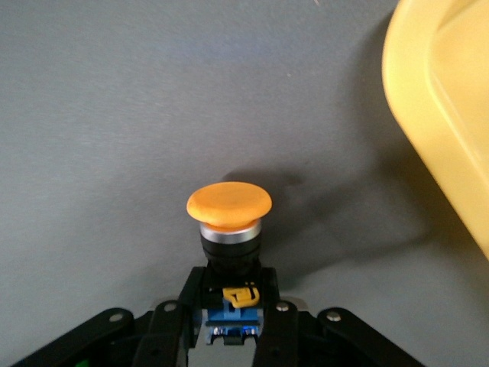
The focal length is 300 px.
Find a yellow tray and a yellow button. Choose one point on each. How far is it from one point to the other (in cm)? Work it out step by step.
Yellow tray: pixel (440, 101), depth ≈ 10.3 cm
Yellow button: pixel (226, 206), depth ≈ 13.0 cm
Gap across the image ≈ 8.6 cm
Depth gap = 13.0 - 10.3 = 2.7 cm
Distance = √(gap across the image² + depth gap²) = √(8.6² + 2.7²) = 9.0 cm
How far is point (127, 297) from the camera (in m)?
0.20
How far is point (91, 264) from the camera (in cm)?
19.2
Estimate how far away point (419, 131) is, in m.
0.11
